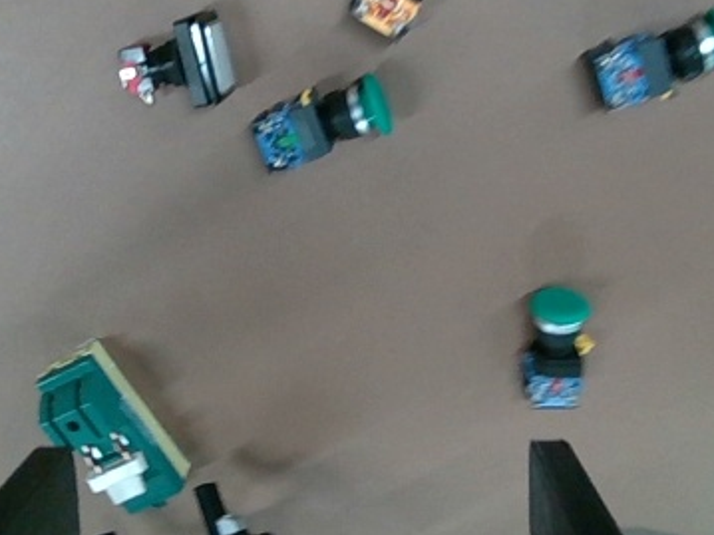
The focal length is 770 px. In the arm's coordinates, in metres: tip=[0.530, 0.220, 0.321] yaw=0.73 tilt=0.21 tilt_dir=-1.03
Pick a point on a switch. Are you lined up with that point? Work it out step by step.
Switch: pixel (112, 426)
Where the gripper would land: (349, 118)
Gap right in the picture ≈ -0.157 m
Gap up in the picture ≈ -0.203 m
Picture right, in the arm's axes = (cos(yaw), sin(yaw)) = (cos(0.73), sin(0.73)) = (0.745, 0.667)
Picture up, in the arm's axes = (-sin(yaw), cos(yaw)) = (-0.667, 0.745)
Move = gap right × picture right + gap up × picture up = -0.157 × (0.745, 0.667) + (-0.203) × (-0.667, 0.745) = (0.018, -0.256) m
Goal = tip + move = (0.530, 0.220) + (0.018, -0.256) = (0.548, -0.036) m
Length of the move = √(0.018² + (-0.256)²) = 0.257 m
Lined up (within 0.02 m)? 0.257 ≥ 0.02, so no
